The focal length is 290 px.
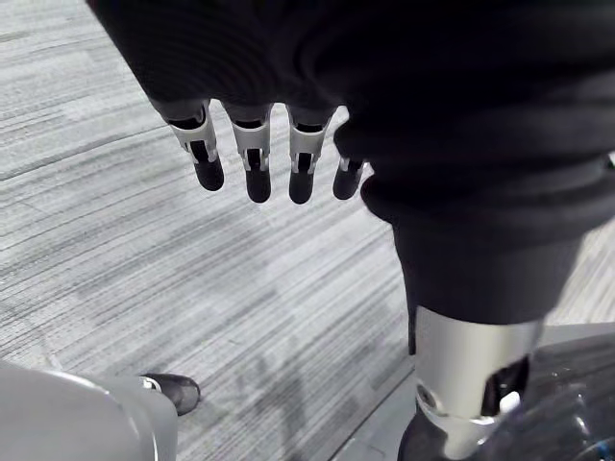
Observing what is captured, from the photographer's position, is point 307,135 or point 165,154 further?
point 165,154

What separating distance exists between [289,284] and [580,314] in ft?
3.247

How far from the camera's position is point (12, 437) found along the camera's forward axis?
0.158 metres

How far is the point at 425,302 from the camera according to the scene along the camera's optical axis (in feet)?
0.294

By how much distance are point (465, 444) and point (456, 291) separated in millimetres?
101

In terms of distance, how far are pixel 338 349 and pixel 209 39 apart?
0.626 meters

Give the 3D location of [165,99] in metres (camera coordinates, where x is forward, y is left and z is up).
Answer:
(0.080, 0.041, 0.039)

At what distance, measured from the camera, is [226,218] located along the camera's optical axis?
24.29 inches

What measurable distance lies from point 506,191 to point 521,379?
0.084m

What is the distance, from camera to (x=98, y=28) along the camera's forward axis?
64.1 cm

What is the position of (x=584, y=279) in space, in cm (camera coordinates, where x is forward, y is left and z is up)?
(101.4, -94.5, -13.7)

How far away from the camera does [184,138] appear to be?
12.3cm

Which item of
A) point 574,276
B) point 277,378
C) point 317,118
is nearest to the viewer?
point 317,118

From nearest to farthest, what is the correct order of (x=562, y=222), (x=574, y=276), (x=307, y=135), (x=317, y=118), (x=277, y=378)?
(x=562, y=222), (x=317, y=118), (x=307, y=135), (x=277, y=378), (x=574, y=276)

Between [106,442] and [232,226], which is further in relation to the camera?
[232,226]

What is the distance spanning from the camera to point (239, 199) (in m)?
0.641

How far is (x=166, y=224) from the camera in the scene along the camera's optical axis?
1.877 ft

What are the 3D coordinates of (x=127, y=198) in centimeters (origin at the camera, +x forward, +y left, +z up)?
(56.2, 36.3, 8.0)

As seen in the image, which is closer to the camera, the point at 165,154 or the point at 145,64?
the point at 145,64

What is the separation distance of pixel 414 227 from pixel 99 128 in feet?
2.357

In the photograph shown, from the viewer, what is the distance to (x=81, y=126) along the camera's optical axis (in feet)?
1.866

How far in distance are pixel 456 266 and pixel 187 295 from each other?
1.844ft

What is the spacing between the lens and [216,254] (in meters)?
0.589
